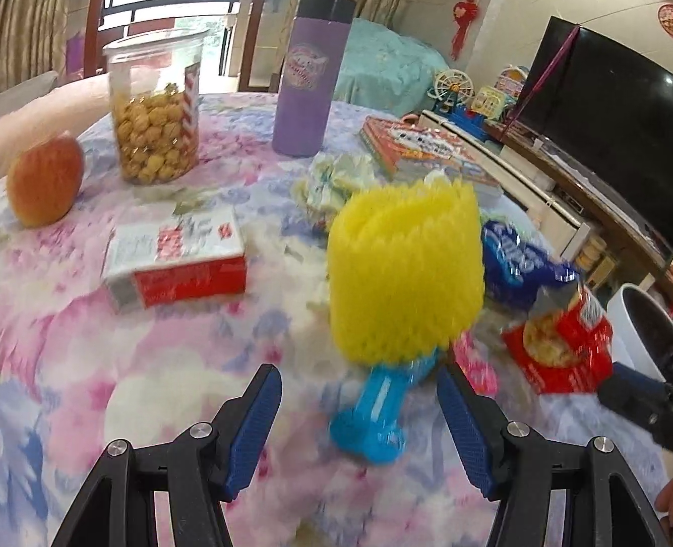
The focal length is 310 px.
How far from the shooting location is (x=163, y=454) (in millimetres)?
65

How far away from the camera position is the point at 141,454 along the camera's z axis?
0.209ft

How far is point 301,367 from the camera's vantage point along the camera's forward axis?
0.154 metres

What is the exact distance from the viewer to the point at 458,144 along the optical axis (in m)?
0.431

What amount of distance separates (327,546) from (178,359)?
0.116 m

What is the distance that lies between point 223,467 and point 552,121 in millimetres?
1638

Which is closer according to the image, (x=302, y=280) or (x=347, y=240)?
(x=347, y=240)

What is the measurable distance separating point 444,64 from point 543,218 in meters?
1.143

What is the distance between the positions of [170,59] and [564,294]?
33.8cm

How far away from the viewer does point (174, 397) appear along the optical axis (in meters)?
0.129

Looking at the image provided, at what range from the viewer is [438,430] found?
0.141 meters

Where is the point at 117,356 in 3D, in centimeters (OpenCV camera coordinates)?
(-12.0, 4.3, 13.3)

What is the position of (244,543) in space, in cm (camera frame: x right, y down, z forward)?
(-4.2, 11.2, 8.9)

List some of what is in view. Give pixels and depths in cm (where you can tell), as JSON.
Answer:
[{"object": "yellow foam fruit net", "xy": [405, 272]}, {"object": "blue wrapper", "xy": [380, 413], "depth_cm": 13.4}, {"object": "floral-clothed bench", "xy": [76, 348]}]

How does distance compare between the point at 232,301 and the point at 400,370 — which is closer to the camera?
the point at 400,370

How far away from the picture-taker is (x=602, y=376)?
0.427ft

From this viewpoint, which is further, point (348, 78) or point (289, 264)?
point (348, 78)

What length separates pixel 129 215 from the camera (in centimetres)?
21.1
